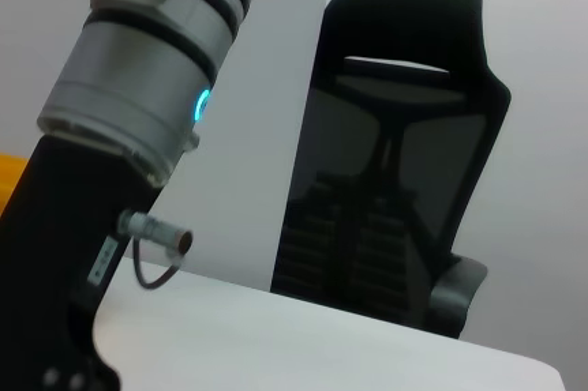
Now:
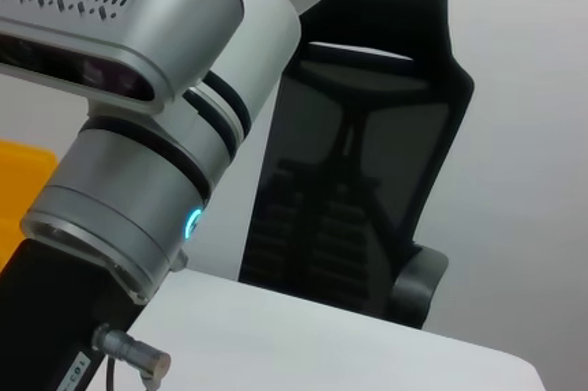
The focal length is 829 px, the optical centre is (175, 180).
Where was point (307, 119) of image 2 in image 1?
[344, 132]
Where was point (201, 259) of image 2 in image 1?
[233, 270]
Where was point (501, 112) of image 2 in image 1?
[543, 121]
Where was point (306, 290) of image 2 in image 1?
[346, 302]
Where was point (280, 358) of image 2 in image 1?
[305, 364]
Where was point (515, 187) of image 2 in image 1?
[560, 196]
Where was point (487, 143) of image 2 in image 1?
[530, 152]
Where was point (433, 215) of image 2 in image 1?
[476, 226]
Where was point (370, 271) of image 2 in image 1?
[410, 282]
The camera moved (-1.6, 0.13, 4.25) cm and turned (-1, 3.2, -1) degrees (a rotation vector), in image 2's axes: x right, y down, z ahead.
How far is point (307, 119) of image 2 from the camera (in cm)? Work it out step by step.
In image 1: (344, 132)
Lens distortion: small
With the camera's turn undone = (344, 132) rotated by (1, -3.2, 1) degrees = (297, 121)
Shift in x = 297 - 307 = -10 px
Pixels from centre = 297 - 175 = 122 px
Depth = (focal length * move right - pixels from centre * move ahead) / shift = (829 * (-1.6) - 122 * 4.25) / (-10) = (-1326.4 - 518.5) / (-10) = -1844.9 / (-10) = 184.5 cm
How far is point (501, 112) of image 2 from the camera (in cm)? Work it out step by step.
In image 1: (543, 121)
Lens distortion: small
With the camera's turn undone = (543, 121) rotated by (1, -3.2, 1) degrees = (490, 114)
Shift in x = 490 - 501 = -11 px
Pixels from centre = 490 - 175 = 315 px
Depth = (focal length * move right - pixels from centre * move ahead) / shift = (829 * (-1.6) - 315 * 4.25) / (-11) = (-1326.4 - 1338.75) / (-11) = -2665.15 / (-11) = 242.3 cm
